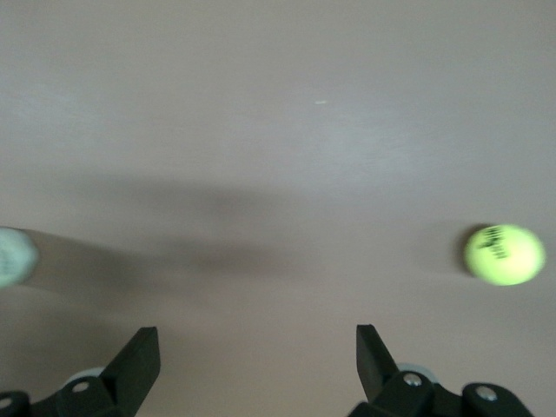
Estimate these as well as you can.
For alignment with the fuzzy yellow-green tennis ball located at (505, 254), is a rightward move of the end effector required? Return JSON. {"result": true}
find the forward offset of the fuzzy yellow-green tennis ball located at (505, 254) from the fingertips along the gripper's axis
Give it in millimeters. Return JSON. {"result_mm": 190}
